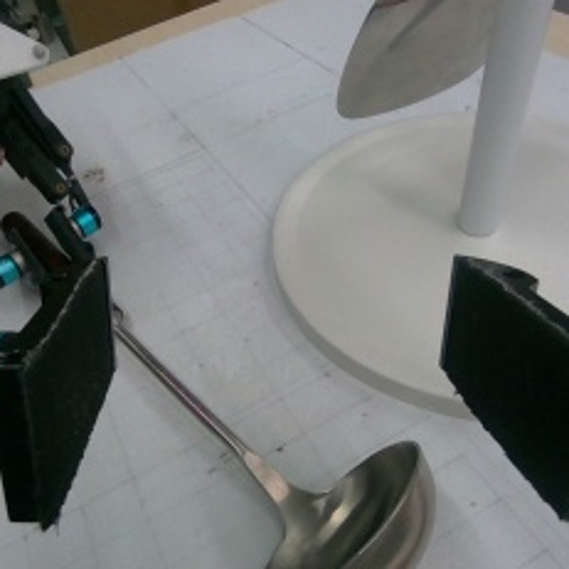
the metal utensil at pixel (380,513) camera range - 18.1 cm
